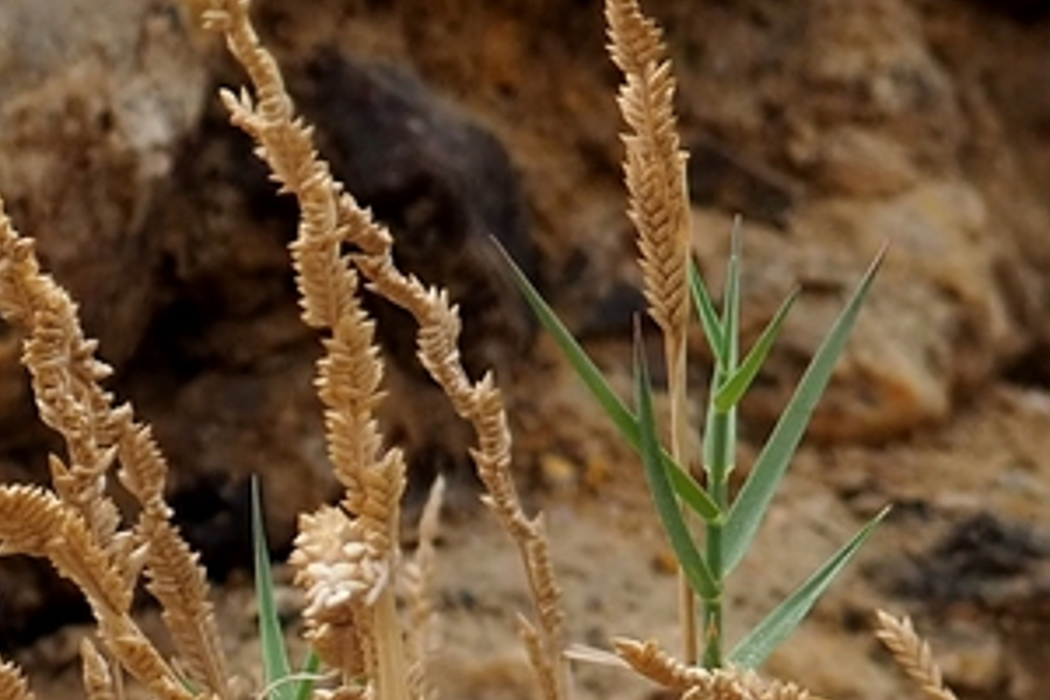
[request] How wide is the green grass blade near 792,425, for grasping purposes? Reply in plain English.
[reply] Probably around 4 millimetres.
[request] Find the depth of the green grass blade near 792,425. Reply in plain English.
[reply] Depth: 733 millimetres.
